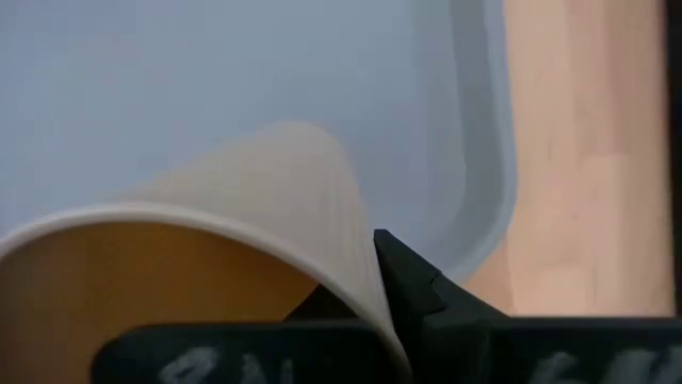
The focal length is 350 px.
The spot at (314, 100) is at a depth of 7 inches.
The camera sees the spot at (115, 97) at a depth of 7 inches.
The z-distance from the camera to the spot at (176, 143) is 7 inches.
